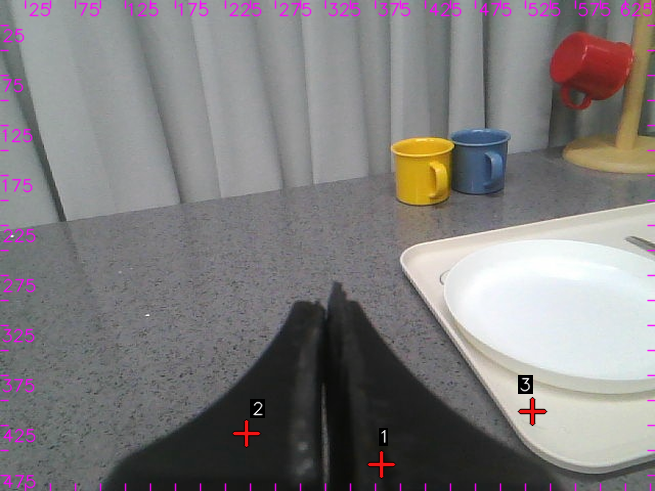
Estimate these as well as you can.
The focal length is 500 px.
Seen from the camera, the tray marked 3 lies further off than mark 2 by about two hundred forty-seven millimetres.
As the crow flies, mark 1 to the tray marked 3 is two hundred ninety millimetres.
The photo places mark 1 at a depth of sixty-two millimetres.
